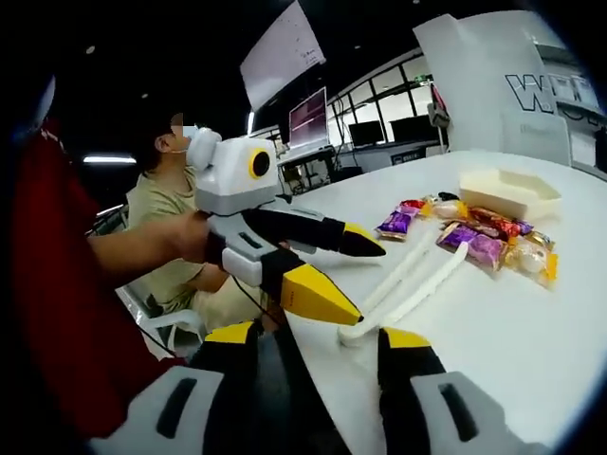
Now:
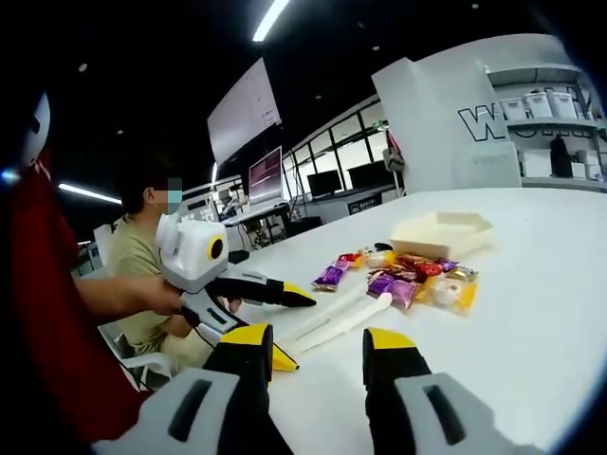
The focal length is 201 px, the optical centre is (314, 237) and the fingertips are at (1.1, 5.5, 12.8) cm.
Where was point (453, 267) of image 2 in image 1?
[530, 231]
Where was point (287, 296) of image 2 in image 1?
[349, 239]
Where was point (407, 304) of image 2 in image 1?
[495, 265]
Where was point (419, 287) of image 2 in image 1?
[506, 246]
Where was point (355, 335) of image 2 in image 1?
[441, 297]
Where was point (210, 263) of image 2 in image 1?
[251, 180]
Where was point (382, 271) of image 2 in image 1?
[459, 223]
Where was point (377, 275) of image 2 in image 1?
[453, 226]
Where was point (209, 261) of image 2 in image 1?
[249, 177]
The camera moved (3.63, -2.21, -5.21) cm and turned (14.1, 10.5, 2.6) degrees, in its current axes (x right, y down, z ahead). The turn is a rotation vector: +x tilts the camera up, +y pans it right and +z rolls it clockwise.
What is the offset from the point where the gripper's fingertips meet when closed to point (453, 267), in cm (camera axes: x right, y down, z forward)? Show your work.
Same point in image 1: (530, 231)
Lens distortion: too large to triangulate
Depth by eye ≈ 22.4 cm
Right of the camera ≈ 19.0 cm
Down from the camera ≈ 4.1 cm
Offset = (right, down, depth) − fingertips = (19.0, 4.1, 22.4) − (1.1, 5.5, 12.8) = (17.9, -1.4, 9.6) cm
Between the fingers? no
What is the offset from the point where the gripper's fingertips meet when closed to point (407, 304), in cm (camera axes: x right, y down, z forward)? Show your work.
Same point in image 1: (495, 265)
Lens distortion: too large to triangulate
Depth by eye ≈ 18.7 cm
Right of the camera ≈ 9.7 cm
Down from the camera ≈ 7.1 cm
Offset = (right, down, depth) − fingertips = (9.7, 7.1, 18.7) − (1.1, 5.5, 12.8) = (8.6, 1.6, 5.9) cm
Between the fingers? no
